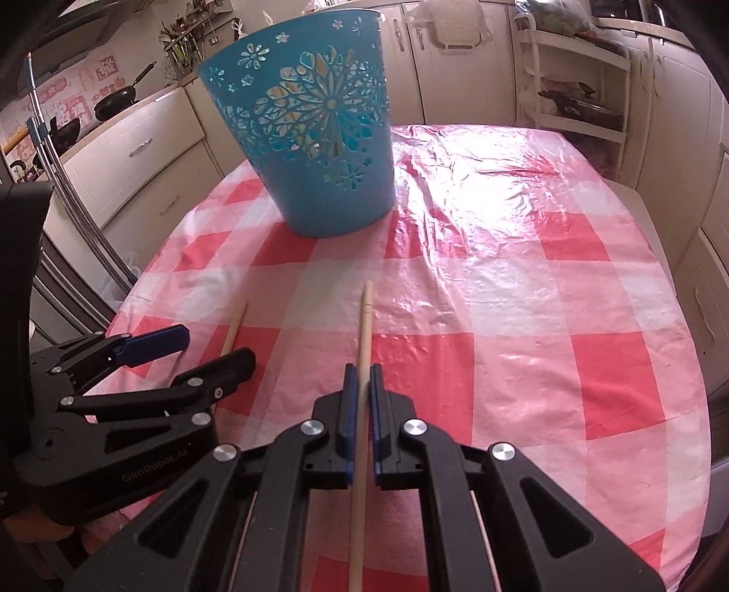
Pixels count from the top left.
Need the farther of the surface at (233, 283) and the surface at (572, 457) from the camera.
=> surface at (233, 283)
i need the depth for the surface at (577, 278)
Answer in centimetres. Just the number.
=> 13.7
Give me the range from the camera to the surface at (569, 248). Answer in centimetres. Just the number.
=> 15.2
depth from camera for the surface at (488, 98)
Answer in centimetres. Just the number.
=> 75.7
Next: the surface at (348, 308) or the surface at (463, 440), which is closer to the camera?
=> surface at (463, 440)
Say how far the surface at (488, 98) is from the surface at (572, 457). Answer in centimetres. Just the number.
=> 113.9
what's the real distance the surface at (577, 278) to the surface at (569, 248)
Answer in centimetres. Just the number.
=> 2.9
